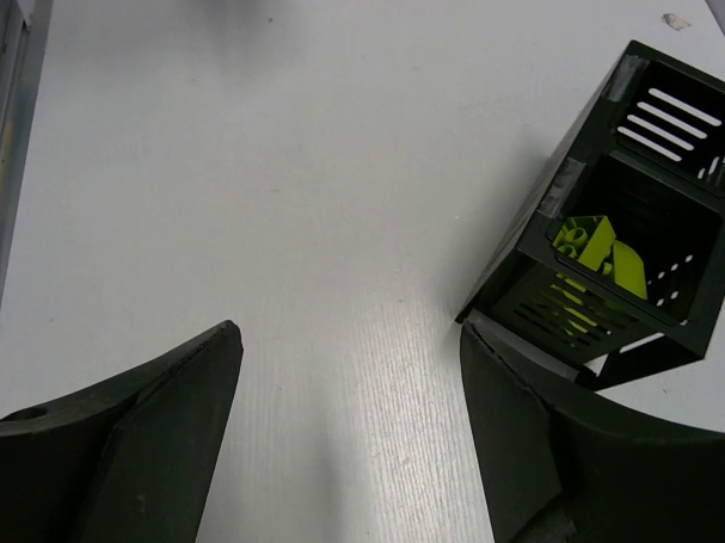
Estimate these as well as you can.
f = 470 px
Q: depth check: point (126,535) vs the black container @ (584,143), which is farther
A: The black container @ (584,143) sits farther back.
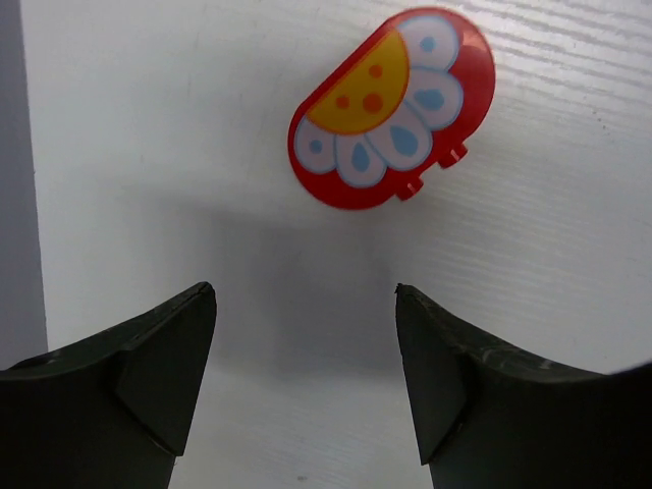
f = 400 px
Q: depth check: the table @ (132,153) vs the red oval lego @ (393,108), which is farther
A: The table sits farther back.
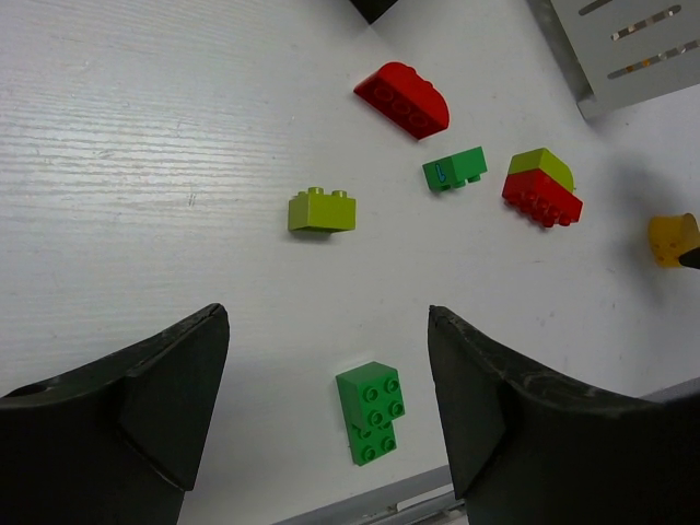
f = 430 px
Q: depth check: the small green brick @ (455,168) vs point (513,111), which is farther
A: Point (513,111) sits farther back.
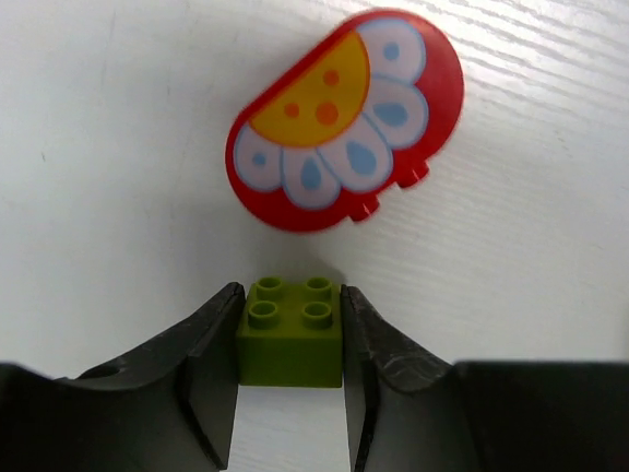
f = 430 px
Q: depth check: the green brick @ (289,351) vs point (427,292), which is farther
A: Point (427,292) sits farther back.
